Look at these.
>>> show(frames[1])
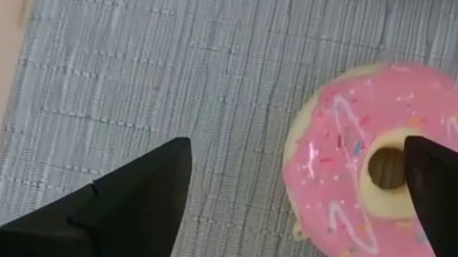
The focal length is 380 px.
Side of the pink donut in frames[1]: right.
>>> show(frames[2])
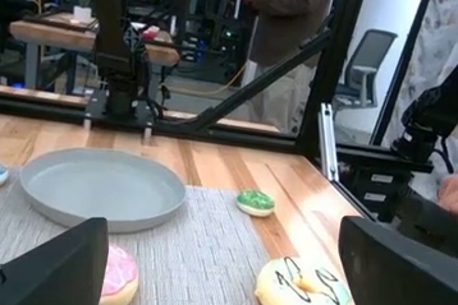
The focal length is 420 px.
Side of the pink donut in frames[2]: left.
